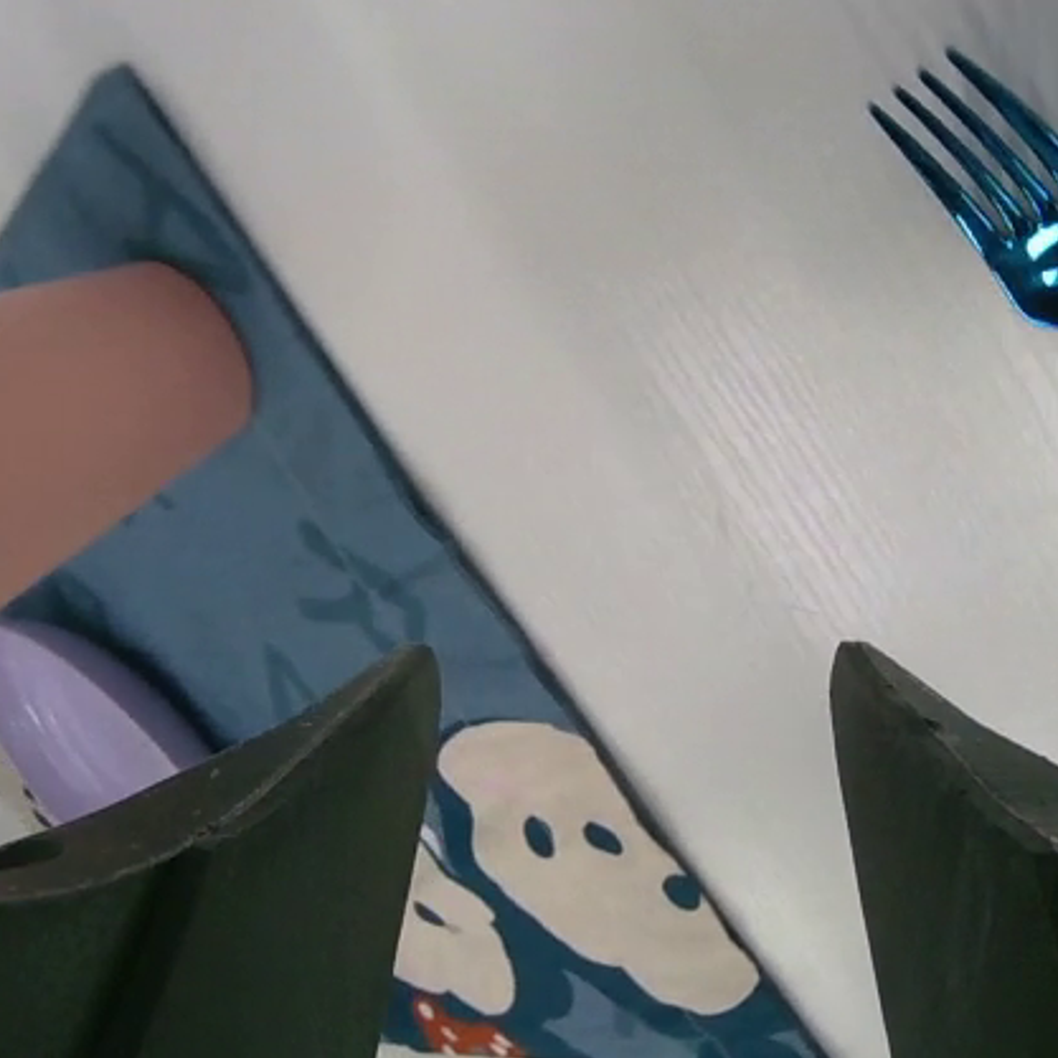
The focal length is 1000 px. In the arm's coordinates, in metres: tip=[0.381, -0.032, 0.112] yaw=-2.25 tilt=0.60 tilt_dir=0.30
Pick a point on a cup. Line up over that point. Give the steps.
Cup: pixel (24, 437)
Going straight down, the gripper lands at: (848, 419)
Offset right in the picture: about -0.188 m
Offset up in the picture: about -0.019 m
Picture right, in the arm's axes = (cos(yaw), sin(yaw)) = (cos(-2.25), sin(-2.25)) = (-0.628, -0.778)
Picture up, in the arm's axes = (-sin(yaw), cos(yaw)) = (0.778, -0.628)
Move = offset right * picture right + offset up * picture up = -0.188 * (-0.628, -0.778) + (-0.019) * (0.778, -0.628) = (0.103, 0.158) m
Target = tip + move = (0.381, -0.032) + (0.103, 0.158) = (0.484, 0.126) m
Length of the move = sqrt(0.103^2 + 0.158^2) = 0.189 m
Lined up already (within 0.02 m)? 0.189 >= 0.02, so no
